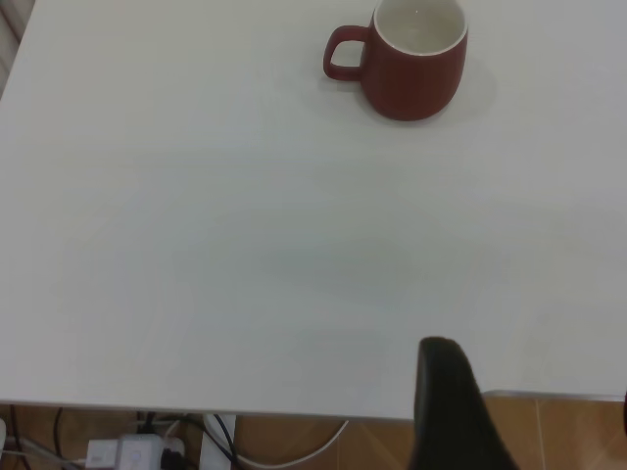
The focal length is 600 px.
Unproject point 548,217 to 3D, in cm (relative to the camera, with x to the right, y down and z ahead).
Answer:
(19.9, -2.1, 52.8)

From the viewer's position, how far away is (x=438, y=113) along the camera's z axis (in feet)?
1.883

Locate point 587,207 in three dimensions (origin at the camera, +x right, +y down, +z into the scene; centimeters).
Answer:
(23.4, -3.1, 53.2)

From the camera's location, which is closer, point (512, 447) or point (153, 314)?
point (153, 314)

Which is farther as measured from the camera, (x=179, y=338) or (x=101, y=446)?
(x=101, y=446)

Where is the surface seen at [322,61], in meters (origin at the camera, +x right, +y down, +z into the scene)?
(0.002, -0.181, 0.599)

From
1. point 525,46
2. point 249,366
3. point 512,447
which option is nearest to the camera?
point 249,366

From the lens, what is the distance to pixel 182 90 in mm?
585

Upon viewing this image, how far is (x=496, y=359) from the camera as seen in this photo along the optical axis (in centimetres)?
47.5

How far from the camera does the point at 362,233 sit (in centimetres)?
52.1

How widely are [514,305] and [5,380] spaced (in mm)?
407

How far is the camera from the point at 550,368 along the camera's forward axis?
472 mm

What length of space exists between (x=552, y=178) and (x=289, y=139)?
24.1cm

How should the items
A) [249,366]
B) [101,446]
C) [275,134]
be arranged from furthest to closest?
[101,446] → [275,134] → [249,366]

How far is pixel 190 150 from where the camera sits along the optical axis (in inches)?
21.91

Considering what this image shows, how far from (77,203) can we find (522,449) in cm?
103.3

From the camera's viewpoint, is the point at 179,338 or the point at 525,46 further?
the point at 525,46

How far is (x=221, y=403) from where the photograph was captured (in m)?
0.461

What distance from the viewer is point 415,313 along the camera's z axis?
0.491 meters

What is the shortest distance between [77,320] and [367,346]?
234mm

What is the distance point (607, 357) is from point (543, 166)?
0.582ft

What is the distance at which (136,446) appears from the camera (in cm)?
109.9

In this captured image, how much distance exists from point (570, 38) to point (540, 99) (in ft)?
0.283
